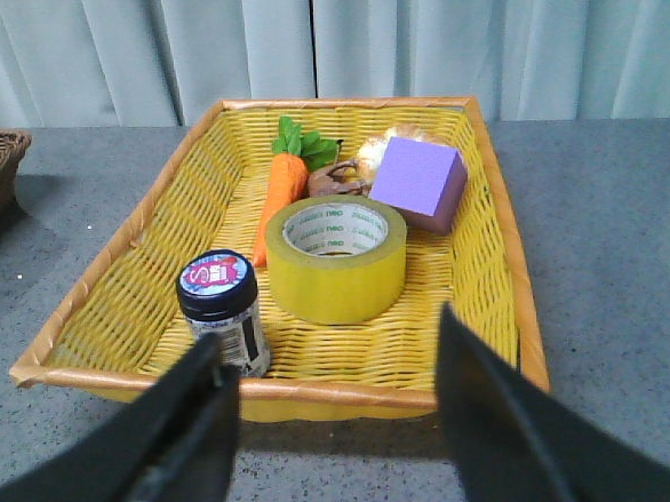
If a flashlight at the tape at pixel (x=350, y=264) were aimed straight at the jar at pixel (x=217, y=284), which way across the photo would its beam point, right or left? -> left
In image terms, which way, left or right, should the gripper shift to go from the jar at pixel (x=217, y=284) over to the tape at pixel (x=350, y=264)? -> right
